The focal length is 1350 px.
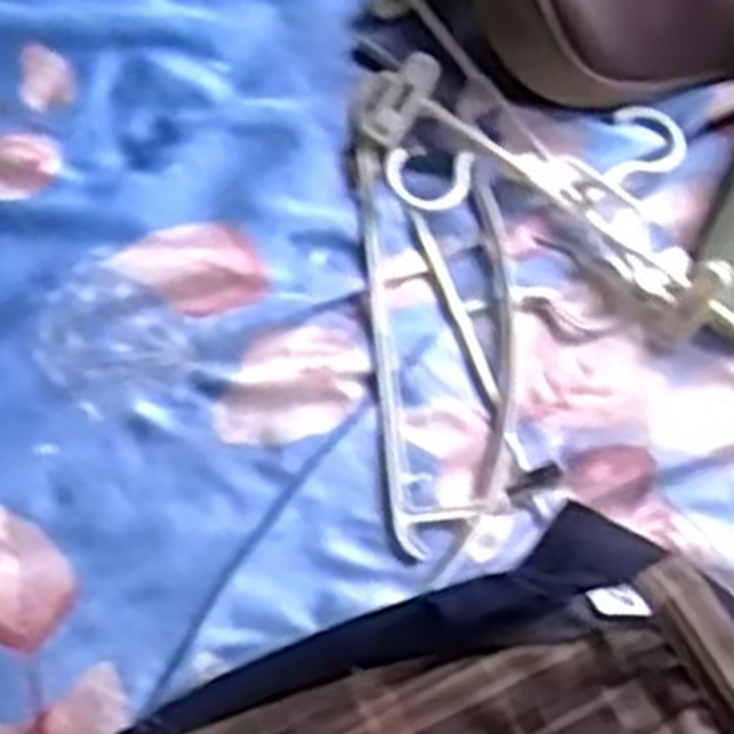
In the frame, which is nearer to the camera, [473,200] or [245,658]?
[245,658]

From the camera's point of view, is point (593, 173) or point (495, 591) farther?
point (593, 173)

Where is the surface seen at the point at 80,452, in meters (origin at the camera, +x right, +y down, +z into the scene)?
(-0.179, 0.053, 0.838)

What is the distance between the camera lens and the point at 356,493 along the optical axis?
0.85 meters

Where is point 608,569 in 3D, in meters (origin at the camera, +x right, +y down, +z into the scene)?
(0.146, 0.123, 0.826)

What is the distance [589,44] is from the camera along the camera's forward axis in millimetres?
865

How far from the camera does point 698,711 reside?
2.578 ft

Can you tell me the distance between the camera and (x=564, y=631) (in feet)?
2.60

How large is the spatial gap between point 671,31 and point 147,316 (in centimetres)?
38.9

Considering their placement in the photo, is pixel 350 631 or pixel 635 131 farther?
pixel 635 131

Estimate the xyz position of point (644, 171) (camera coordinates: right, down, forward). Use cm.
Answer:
(18.8, -13.3, 91.5)

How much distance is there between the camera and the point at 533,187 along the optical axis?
90.8cm

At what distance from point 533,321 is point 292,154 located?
7.81 inches

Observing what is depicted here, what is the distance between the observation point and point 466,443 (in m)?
0.87

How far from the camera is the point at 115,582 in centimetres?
83.3

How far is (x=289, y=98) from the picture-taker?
0.93 metres

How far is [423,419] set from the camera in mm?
871

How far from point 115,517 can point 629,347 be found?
0.35 m

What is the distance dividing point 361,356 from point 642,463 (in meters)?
0.19

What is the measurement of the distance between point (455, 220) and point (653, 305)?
0.467 ft

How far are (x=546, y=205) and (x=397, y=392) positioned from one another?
170mm
